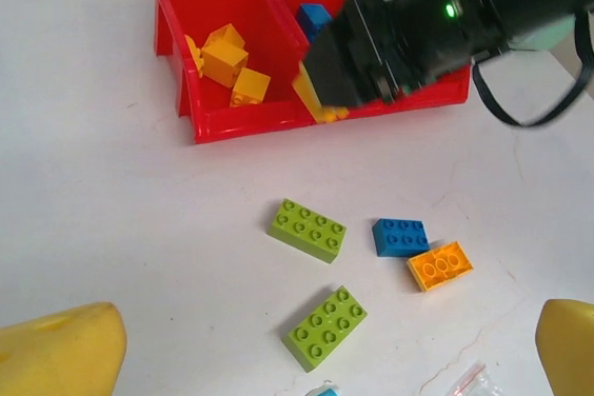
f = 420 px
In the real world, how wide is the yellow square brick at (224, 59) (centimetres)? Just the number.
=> 4.3
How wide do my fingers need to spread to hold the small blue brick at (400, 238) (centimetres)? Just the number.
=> 3.5
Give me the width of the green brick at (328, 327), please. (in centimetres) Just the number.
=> 3.0
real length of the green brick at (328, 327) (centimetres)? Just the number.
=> 6.4
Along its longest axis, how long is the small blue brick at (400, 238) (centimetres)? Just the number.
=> 5.0
